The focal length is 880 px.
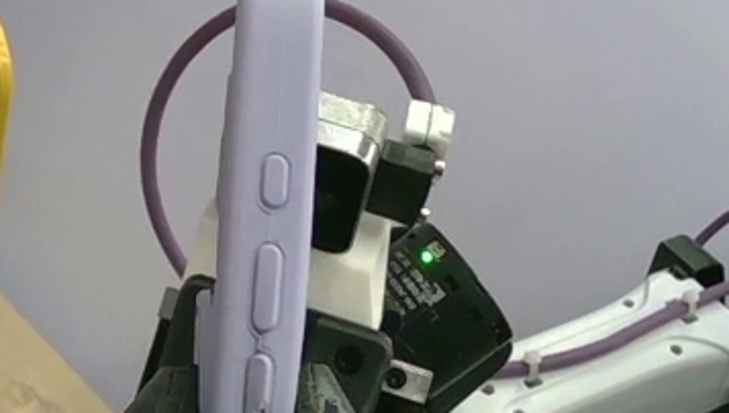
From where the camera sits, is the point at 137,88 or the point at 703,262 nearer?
the point at 703,262

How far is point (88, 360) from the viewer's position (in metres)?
0.798

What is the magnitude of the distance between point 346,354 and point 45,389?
21.52 inches

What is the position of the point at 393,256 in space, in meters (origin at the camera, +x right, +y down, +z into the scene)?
(0.010, 0.019, 0.324)

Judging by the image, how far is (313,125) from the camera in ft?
0.347

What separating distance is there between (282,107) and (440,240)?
0.226 m

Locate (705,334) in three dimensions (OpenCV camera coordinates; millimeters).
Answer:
(168, 64, 446)

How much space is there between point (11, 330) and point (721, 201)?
2.043 ft

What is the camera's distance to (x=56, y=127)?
0.781 meters

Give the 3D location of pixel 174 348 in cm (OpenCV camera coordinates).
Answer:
(-5.1, 3.8, 23.1)

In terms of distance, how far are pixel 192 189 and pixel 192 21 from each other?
0.148 meters

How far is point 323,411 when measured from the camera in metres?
0.115

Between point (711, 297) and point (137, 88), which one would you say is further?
point (137, 88)

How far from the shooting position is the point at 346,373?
235mm

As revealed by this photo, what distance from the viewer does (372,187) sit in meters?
0.251

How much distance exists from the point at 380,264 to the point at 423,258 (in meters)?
0.065

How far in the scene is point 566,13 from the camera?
768 mm

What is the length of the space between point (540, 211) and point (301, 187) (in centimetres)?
69.6

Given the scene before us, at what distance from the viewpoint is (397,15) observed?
769 millimetres

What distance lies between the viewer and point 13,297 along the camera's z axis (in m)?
0.793
